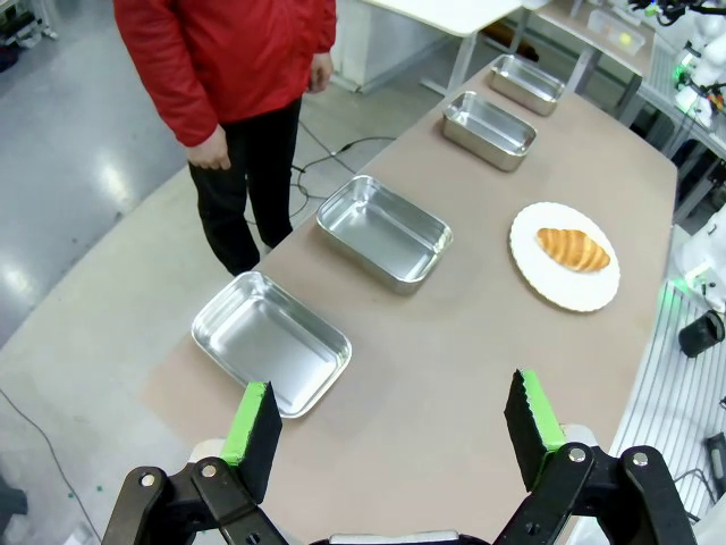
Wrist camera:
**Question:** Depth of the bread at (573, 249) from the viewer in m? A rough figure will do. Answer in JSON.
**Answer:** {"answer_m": 0.63}

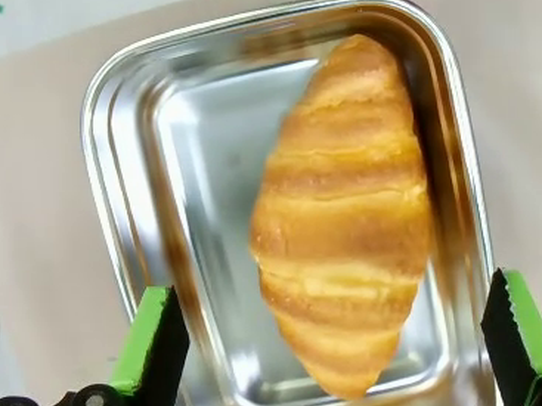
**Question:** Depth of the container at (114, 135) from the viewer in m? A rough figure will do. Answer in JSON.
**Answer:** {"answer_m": 0.19}

